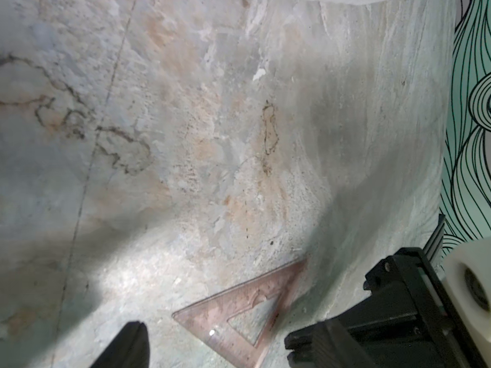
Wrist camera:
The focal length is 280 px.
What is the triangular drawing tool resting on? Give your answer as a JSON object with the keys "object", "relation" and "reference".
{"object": "set square", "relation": "on", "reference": "mottled stone-look surface"}
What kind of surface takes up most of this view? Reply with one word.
Marble
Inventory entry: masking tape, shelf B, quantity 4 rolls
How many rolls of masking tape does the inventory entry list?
4 rolls
Estimate the camera's range to the pinkish triangular set square at pixel (218, 337). [cm] Round it. Digits only.
15
How should I move — left/right, up/down — so the gripper aims at the pinkish triangular set square at pixel (218, 337), in cm? Round it. Digits only. Use signs: + is right and up.
-1, -6
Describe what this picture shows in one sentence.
A gripper with dark fingers is held over a mottled, stone-look surface where a clear pinkish set square lies, with a green patterned area along the right edge.
